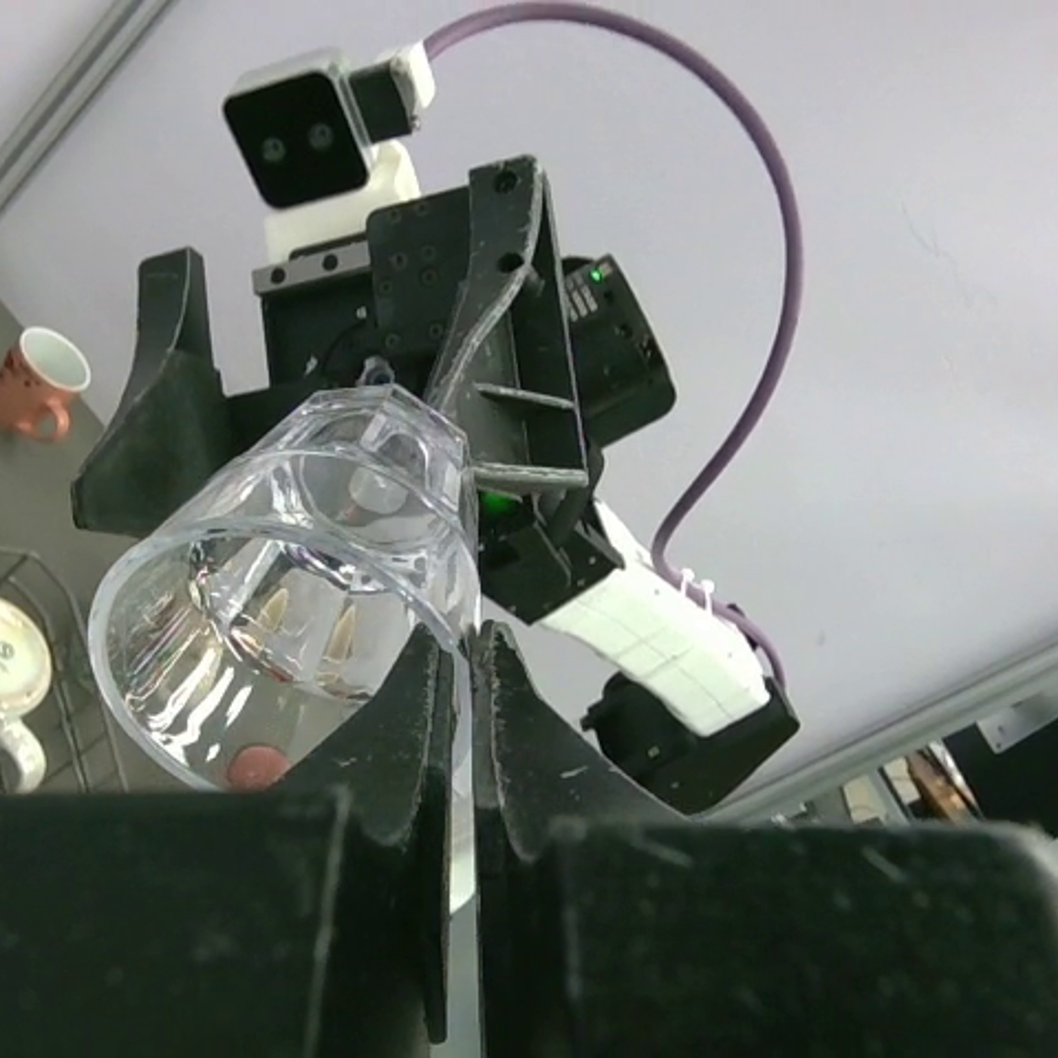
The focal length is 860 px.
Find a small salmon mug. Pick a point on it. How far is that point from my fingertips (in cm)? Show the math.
Where the fingertips would meet: at (462, 641), depth ≈ 14.9 cm
Small salmon mug: at (40, 375), depth ≈ 75.4 cm
Ahead = object depth − fingertip depth = 75.4 − 14.9 = 60.5 cm
Right of the fingertips ≈ -36.7 cm
Down from the fingertips ≈ -15.5 cm
Distance = √(ahead² + right² + down²) = √(60.5² + (-36.7)² + (-15.5)²) = 72.4 cm
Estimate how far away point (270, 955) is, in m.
0.031
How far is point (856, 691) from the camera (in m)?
0.883
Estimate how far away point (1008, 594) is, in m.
0.815
